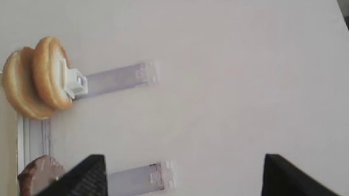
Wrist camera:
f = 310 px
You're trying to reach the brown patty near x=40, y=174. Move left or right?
left
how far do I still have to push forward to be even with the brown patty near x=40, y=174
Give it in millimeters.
about 192 millimeters
